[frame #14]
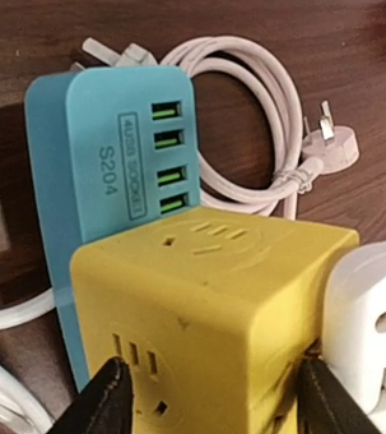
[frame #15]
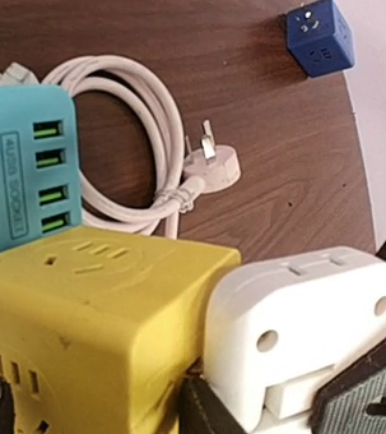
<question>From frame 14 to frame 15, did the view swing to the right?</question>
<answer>Yes.</answer>
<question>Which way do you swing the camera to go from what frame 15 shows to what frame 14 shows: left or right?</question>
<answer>Left.</answer>
